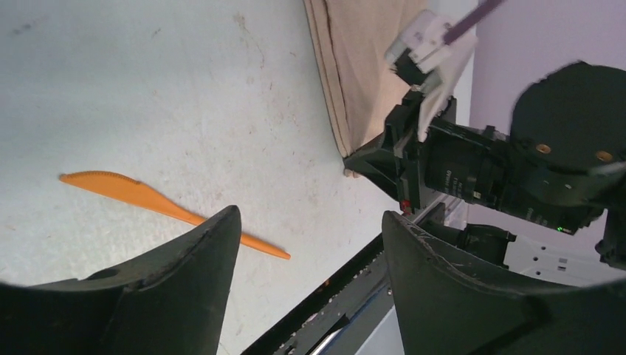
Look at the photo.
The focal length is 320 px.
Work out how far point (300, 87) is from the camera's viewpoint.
28.4 cm
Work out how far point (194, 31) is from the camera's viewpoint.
20.2 cm
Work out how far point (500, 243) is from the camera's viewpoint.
46.5 cm
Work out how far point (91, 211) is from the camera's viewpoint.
17.3 cm
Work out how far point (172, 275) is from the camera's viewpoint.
7.8 cm
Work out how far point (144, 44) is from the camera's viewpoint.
18.1 cm
